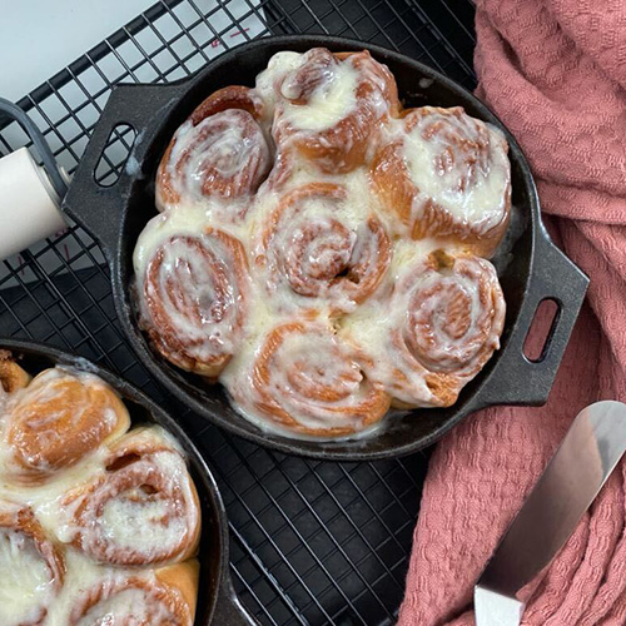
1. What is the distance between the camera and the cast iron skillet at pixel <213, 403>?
83.7 cm
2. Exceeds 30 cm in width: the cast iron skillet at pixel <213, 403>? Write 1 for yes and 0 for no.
0
